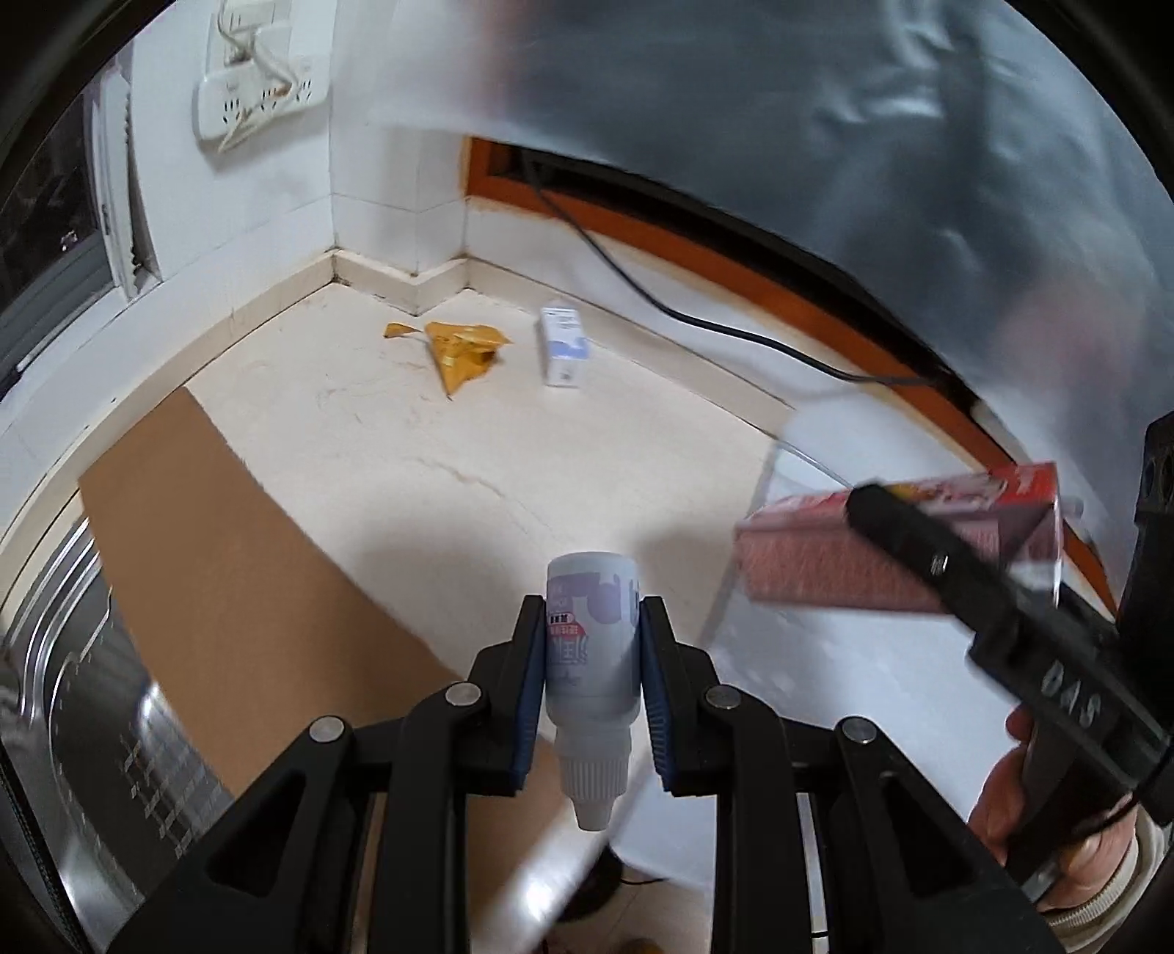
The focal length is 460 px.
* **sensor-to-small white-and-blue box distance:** 40.0 cm
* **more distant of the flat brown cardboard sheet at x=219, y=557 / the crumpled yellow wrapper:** The crumpled yellow wrapper
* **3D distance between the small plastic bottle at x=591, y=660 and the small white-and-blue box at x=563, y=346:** 34.8 cm
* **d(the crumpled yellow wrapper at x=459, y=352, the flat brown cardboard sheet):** 26.1 cm
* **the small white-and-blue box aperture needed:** 4.4 cm
